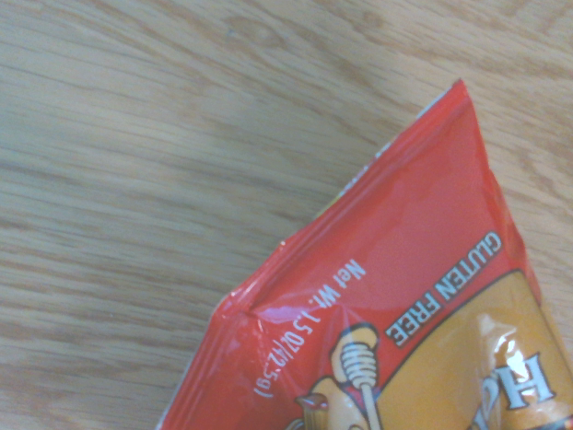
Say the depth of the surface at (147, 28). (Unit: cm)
15.1 centimetres
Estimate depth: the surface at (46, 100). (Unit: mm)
146 millimetres
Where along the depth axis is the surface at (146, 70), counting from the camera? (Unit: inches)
6.0 inches
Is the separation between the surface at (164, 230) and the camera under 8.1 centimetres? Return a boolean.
False
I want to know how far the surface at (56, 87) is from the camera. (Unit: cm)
14.6 centimetres
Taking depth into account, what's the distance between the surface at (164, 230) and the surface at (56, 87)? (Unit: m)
0.046 metres
